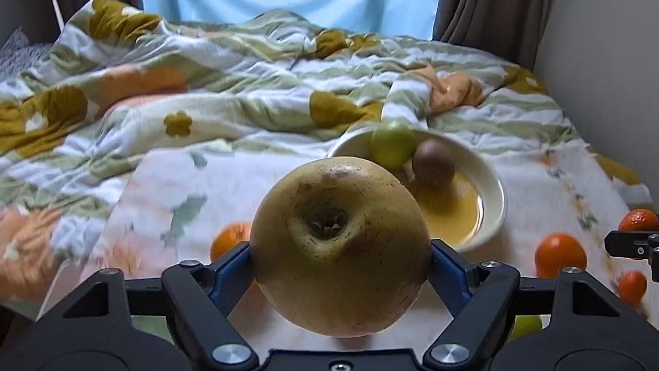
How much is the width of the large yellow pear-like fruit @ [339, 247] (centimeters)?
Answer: 6.2 centimeters
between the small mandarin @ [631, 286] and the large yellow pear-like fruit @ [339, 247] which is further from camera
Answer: the small mandarin
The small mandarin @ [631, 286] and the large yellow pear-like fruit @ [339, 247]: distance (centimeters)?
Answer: 37.2 centimeters
